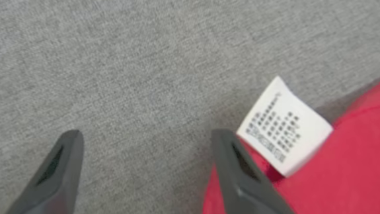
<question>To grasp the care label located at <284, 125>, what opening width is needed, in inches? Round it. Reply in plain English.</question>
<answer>I'd put it at 1 inch.</answer>
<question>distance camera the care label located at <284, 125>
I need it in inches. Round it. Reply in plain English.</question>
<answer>Somewhere near 4 inches.</answer>
